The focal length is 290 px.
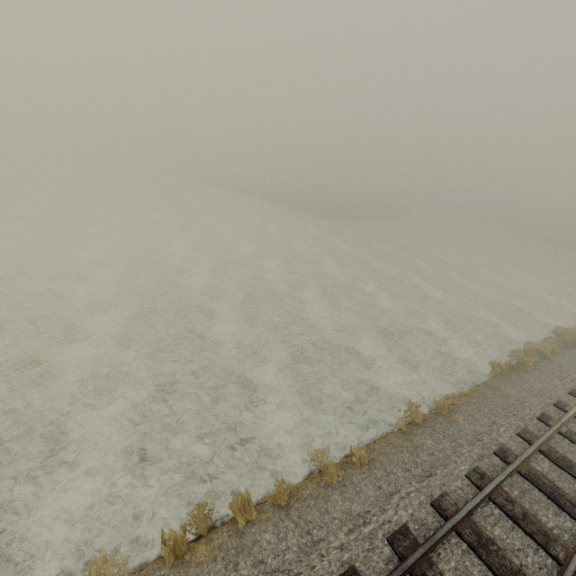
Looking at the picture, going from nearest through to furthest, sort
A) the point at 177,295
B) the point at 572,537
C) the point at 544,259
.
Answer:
the point at 572,537
the point at 177,295
the point at 544,259

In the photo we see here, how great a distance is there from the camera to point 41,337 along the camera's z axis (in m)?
10.8

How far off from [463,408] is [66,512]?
11.0m

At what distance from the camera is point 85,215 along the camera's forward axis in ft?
84.8

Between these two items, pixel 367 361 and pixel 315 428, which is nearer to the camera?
pixel 315 428

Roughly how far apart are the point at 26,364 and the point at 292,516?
32.1 feet

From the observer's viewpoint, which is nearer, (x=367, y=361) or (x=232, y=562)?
(x=232, y=562)

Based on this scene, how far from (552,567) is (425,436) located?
312 centimetres

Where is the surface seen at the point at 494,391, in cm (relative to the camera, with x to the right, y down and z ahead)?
(750, 377, 1045)

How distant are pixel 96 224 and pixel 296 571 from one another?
87.8ft

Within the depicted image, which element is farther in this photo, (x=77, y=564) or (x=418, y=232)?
(x=418, y=232)

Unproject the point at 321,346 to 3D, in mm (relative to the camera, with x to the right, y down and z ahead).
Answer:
(1477, 2579, 12602)

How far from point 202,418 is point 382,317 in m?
11.0

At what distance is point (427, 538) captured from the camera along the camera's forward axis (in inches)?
224

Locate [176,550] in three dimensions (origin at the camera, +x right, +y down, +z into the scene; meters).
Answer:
(-2.02, 4.76, 5.23)

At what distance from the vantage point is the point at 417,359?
1274 cm

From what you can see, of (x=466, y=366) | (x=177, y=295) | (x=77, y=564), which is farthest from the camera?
(x=177, y=295)

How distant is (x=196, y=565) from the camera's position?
4988mm

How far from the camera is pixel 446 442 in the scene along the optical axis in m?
8.04

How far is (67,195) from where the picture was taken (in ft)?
105
